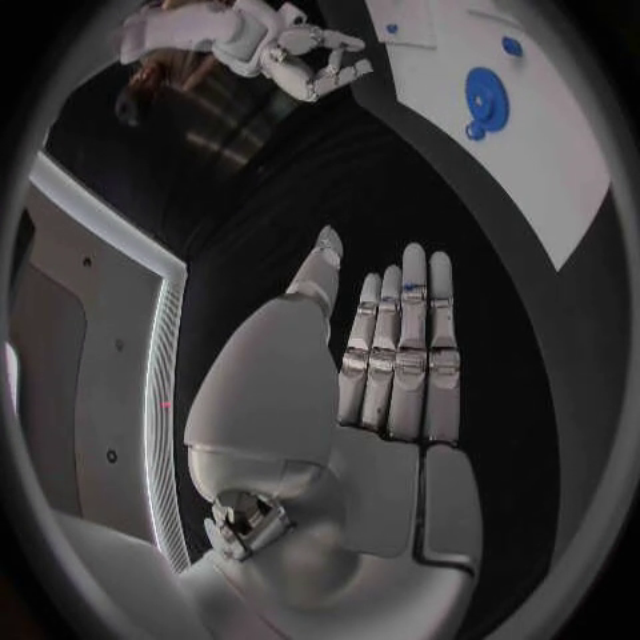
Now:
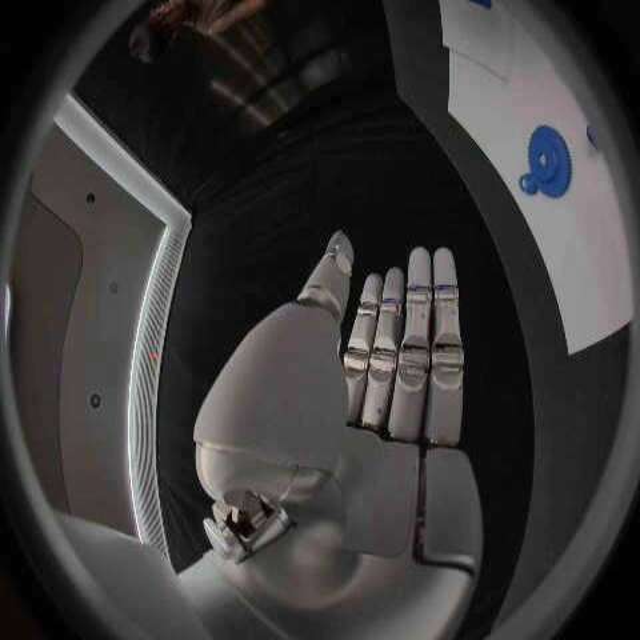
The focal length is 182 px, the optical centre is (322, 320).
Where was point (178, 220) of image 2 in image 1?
[174, 271]
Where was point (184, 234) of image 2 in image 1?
[182, 283]
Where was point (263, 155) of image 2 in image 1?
[246, 193]
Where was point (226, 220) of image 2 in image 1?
[219, 262]
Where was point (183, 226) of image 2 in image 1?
[179, 275]
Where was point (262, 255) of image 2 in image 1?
[258, 286]
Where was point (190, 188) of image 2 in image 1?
[181, 238]
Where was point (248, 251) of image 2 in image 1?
[244, 285]
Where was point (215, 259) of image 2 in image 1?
[214, 300]
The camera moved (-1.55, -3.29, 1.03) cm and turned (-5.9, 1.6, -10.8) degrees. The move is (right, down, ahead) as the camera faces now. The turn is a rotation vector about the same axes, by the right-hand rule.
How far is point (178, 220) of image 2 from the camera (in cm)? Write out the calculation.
Match in image 1: (174, 271)
Lens distortion: too large to triangulate
Depth by eye ≈ 111.6 cm
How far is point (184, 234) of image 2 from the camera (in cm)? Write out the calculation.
Match in image 1: (182, 283)
Lens distortion: too large to triangulate
Depth by eye ≈ 117.7 cm
